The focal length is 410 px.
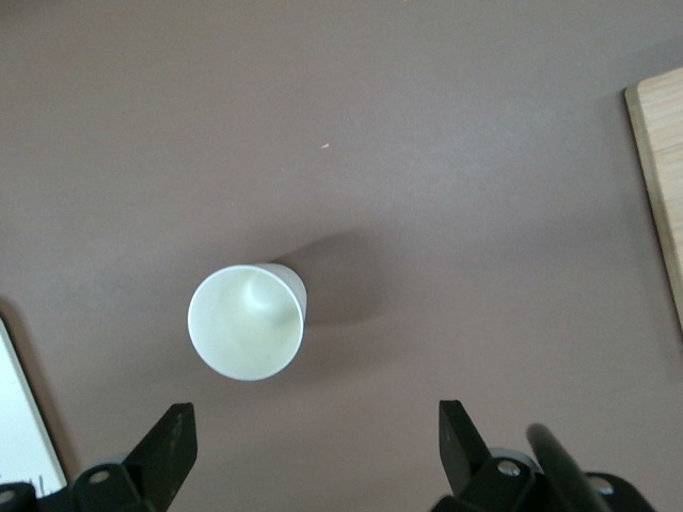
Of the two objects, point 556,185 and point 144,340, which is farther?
point 144,340

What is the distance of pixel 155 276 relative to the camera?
0.356 metres

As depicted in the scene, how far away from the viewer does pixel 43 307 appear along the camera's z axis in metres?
0.365

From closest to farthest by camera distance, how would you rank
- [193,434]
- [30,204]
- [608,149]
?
[193,434] → [608,149] → [30,204]

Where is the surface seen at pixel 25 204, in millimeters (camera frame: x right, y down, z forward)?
(-276, -46, 354)

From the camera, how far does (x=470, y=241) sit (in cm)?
33.4

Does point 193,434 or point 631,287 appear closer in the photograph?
point 193,434

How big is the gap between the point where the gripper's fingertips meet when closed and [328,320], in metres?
0.187

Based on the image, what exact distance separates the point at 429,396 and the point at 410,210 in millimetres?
160

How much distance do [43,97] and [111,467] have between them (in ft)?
1.164

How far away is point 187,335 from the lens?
1.184 ft

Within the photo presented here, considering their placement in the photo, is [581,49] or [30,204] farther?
[30,204]

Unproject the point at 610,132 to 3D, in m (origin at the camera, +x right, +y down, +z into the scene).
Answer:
(0.206, -0.097, 0.316)

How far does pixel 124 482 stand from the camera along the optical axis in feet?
0.333

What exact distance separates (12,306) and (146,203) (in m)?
0.160

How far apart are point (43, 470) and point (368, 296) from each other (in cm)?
34.1

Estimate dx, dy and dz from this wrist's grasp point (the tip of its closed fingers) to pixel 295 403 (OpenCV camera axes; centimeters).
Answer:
(-3.2, 6.9, 19.9)

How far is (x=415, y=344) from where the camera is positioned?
0.349 metres

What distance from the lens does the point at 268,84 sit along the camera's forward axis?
328mm

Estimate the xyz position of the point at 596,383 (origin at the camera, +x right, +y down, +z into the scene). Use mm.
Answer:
(211, 106, 343)

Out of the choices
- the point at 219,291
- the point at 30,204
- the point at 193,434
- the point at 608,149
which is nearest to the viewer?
the point at 193,434

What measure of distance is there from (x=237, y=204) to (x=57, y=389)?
24.3 centimetres

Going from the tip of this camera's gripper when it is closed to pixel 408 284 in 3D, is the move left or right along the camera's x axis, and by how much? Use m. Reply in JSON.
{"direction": "right", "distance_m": 0.064}

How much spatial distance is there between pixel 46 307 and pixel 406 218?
12.86 inches

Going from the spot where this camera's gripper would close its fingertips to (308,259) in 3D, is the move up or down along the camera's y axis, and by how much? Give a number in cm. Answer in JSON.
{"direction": "up", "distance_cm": 5.8}

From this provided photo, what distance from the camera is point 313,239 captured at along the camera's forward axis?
1.124ft

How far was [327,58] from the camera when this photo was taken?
12.70 inches
